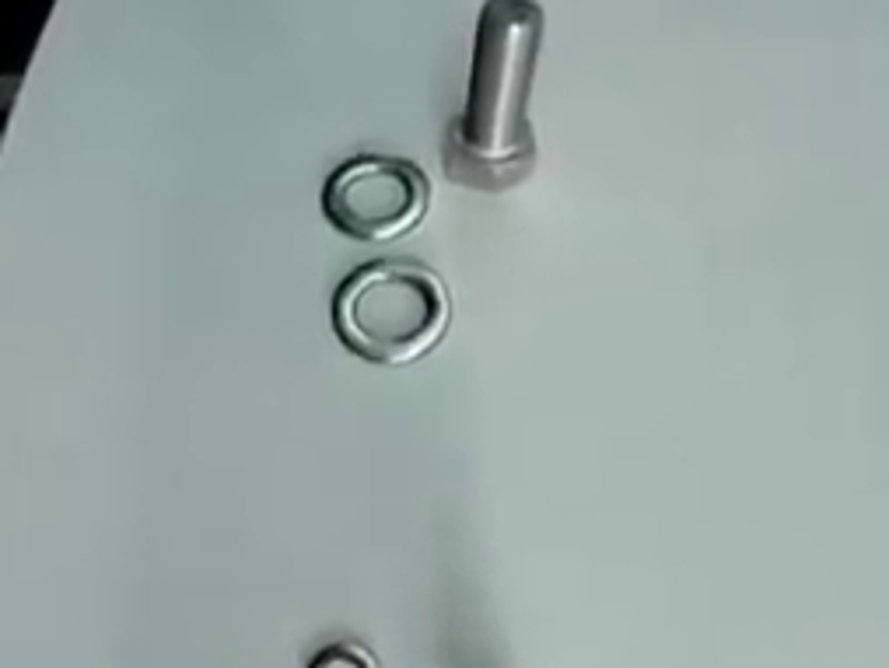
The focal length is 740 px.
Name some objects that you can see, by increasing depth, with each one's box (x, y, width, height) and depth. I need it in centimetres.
silver metal washer: [332, 259, 120, 108]; 21.4 cm
silver metal washer: [322, 154, 108, 91]; 24.0 cm

